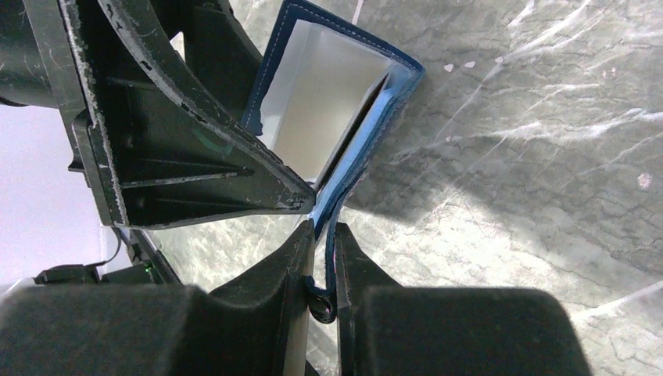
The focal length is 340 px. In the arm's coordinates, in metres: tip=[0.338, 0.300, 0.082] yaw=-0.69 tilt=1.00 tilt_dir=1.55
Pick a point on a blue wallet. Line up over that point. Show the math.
Blue wallet: pixel (337, 81)
Going straight down, the gripper lands at: (409, 206)
Gap right in the image ≈ -0.029 m
Gap up in the image ≈ 0.070 m
Image right, in the arm's axes = (cos(yaw), sin(yaw)) = (cos(-0.69), sin(-0.69)) = (0.771, -0.637)
Image up, in the arm's axes = (-sin(yaw), cos(yaw)) = (0.637, 0.771)
Move = gap right × image right + gap up × image up = -0.029 × (0.771, -0.637) + 0.070 × (0.637, 0.771) = (0.022, 0.072) m
Goal = tip + move = (0.338, 0.300) + (0.022, 0.072) = (0.360, 0.372) m
Length of the move = √(0.022² + 0.072²) = 0.075 m
Lined up before moving (within 0.02 m)? 0.075 ≥ 0.02, so no
